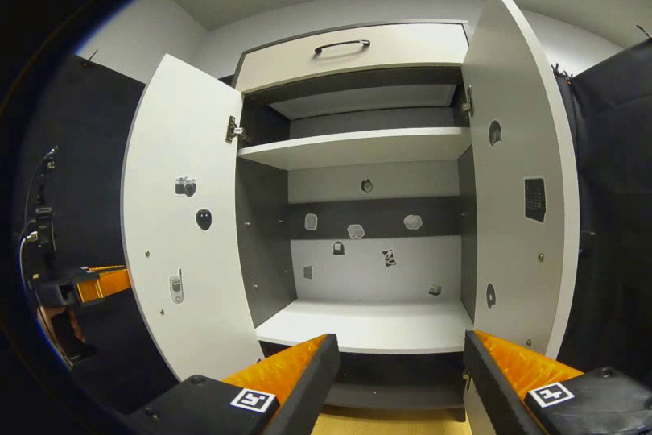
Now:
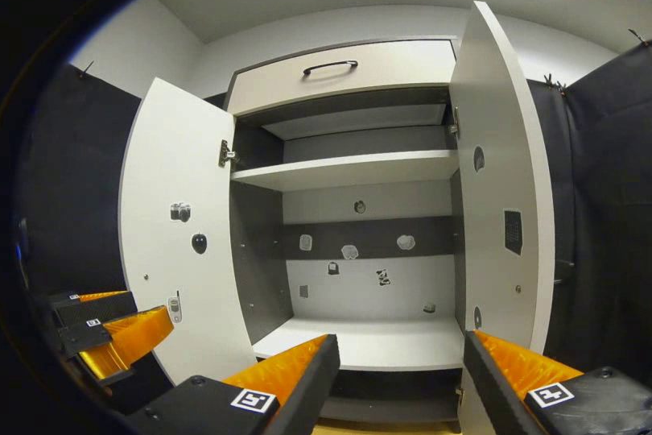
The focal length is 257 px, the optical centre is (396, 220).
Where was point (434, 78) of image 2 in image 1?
[446, 58]
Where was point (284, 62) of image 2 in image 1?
[295, 42]
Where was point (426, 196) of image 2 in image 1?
[433, 175]
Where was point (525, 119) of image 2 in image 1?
[548, 92]
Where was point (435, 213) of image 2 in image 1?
[443, 193]
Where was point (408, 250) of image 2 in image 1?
[415, 230]
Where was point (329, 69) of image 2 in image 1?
[341, 48]
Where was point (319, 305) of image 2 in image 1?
[323, 287]
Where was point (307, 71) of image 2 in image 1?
[318, 49]
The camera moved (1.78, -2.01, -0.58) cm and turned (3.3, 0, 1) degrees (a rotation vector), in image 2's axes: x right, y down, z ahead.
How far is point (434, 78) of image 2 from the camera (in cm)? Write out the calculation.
In image 1: (446, 58)
Lens distortion: too large to triangulate
Estimated depth ~ 40.2 cm
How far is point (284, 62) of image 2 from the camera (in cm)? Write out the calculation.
In image 1: (295, 42)
Lens distortion: too large to triangulate
Estimated depth ~ 40.9 cm
